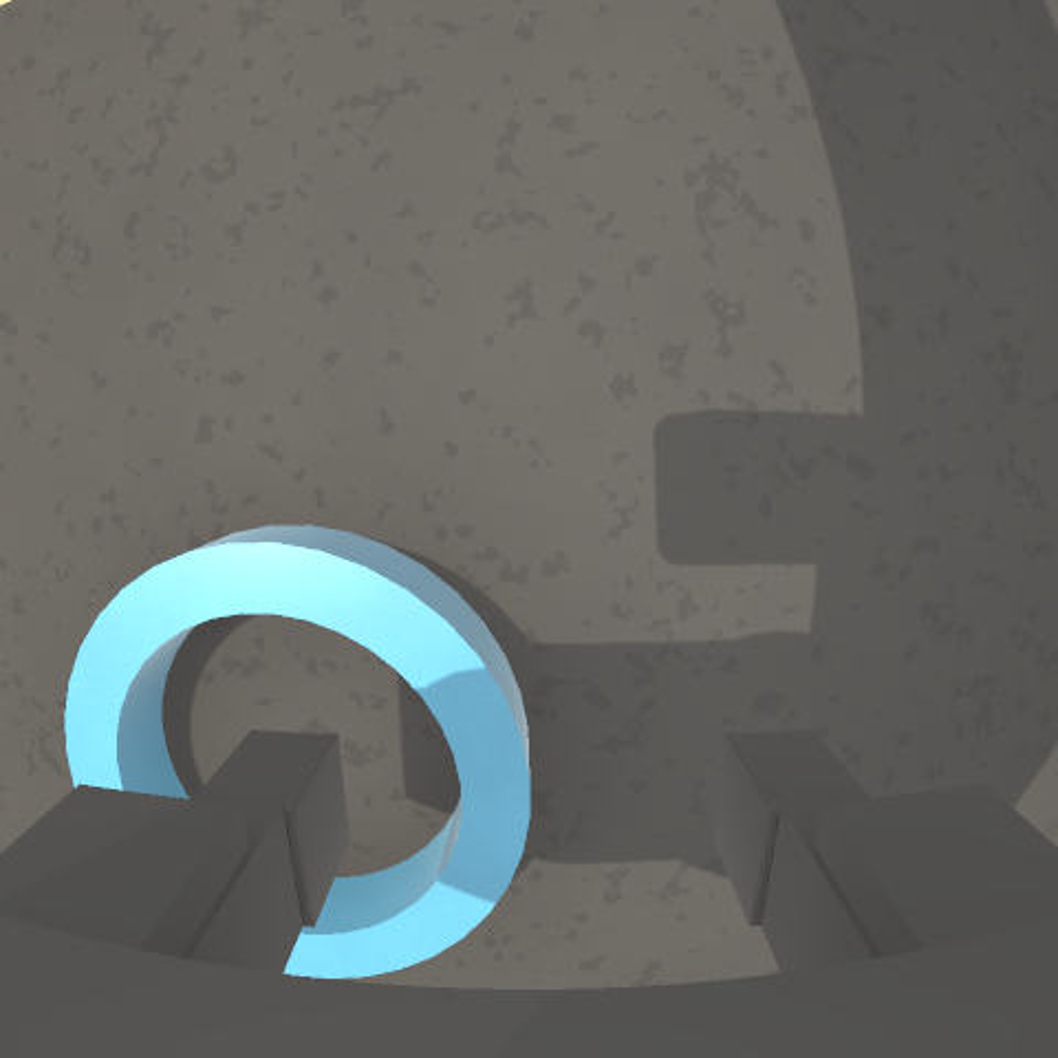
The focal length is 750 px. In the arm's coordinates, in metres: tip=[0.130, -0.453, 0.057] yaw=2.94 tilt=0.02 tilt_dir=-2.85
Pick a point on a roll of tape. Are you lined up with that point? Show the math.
Roll of tape: pixel (400, 631)
Spot straight below the gripper: (527, 690)
Gap right in the picture ≈ -0.025 m
Gap up in the picture ≈ 0.020 m
Picture right, in the arm's axes = (cos(yaw), sin(yaw)) = (cos(2.94), sin(2.94)) = (-0.980, 0.200)
Picture up, in the arm's axes = (-sin(yaw), cos(yaw)) = (-0.200, -0.980)
Move = gap right · picture right + gap up · picture up = -0.025 · (-0.980, 0.200) + 0.020 · (-0.200, -0.980) = (0.021, -0.025) m
New position = tip + move = (0.130, -0.453) + (0.021, -0.025) = (0.151, -0.478) m
Length of the move = √(0.021² + (-0.025)²) = 0.033 m
Lined up (within 0.02 m)? 0.033 ≥ 0.02, so no
